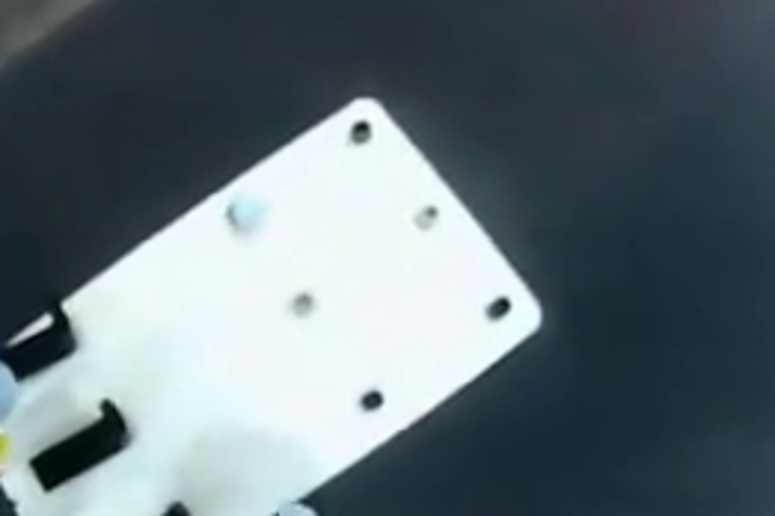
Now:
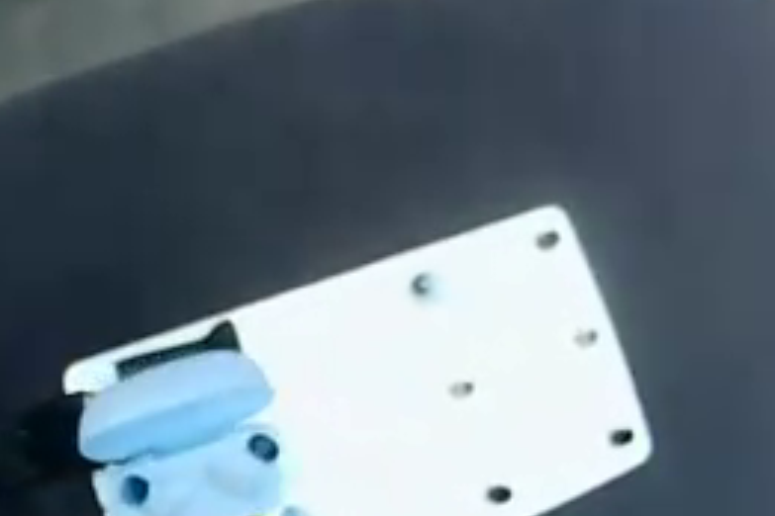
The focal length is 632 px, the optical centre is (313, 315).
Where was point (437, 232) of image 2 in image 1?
[250, 161]
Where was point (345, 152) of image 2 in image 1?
[153, 117]
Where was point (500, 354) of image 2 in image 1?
[337, 258]
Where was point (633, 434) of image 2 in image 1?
[512, 302]
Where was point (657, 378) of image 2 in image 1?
[523, 237]
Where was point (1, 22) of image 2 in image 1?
out of view
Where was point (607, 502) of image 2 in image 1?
[503, 385]
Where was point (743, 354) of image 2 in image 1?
[632, 189]
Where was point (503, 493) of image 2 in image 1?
[374, 398]
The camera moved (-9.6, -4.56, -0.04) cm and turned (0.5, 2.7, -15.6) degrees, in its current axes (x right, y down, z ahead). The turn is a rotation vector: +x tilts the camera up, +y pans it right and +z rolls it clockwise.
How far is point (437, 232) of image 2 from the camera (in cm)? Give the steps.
Same point in image 1: (250, 161)
Lens distortion: small
With the camera's turn undone = (250, 161) rotated by (-0.5, -2.7, 15.6) degrees = (264, 151)
Shift in x = 264 - 437 = -173 px
Pixels from centre = 264 - 313 = -49 px
Depth = (focal length × move right - pixels from centre × move ahead) / shift = (632 × (-9.6) - (-49) × (-0.04)) / (-173) = (-6067.2 - 1.96) / (-173) = -6069.16 / (-173) = 35.1 cm
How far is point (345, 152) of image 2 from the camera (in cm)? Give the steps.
Same point in image 1: (153, 117)
Lens distortion: too large to triangulate
Estimated depth ≈ 35.3 cm
